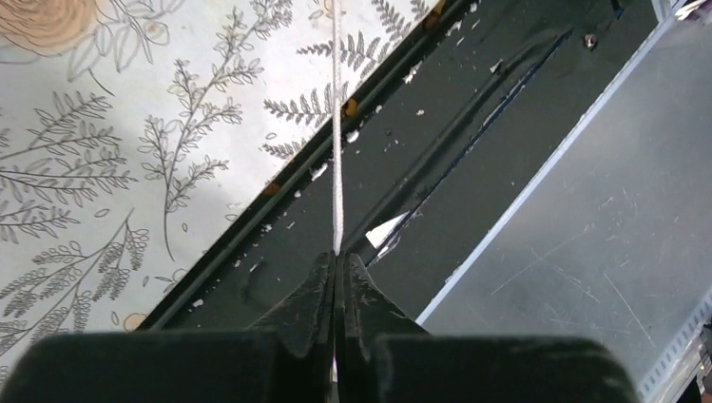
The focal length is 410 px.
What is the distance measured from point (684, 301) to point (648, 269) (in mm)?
111

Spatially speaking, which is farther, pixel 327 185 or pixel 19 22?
pixel 327 185

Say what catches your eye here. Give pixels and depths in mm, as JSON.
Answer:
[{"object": "black base rail", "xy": [474, 120], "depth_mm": 249}]

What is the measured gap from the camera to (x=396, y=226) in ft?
0.79

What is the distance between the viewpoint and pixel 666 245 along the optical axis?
0.40 meters

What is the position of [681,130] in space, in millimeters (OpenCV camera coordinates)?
(282, -61, 359)

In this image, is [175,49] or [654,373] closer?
[175,49]

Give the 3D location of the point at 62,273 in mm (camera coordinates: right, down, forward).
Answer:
(-123, 30, 166)

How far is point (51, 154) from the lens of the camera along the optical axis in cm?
15.5

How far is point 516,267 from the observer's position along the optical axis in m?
0.30

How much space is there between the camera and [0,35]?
0.460ft

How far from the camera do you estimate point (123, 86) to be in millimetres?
161

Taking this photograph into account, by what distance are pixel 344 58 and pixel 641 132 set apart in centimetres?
26.8

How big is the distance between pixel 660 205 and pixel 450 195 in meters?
0.25

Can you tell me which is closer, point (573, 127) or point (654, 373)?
point (573, 127)

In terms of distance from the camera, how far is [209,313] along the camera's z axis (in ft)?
0.66

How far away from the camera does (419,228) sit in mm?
248

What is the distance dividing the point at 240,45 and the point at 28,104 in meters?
0.08
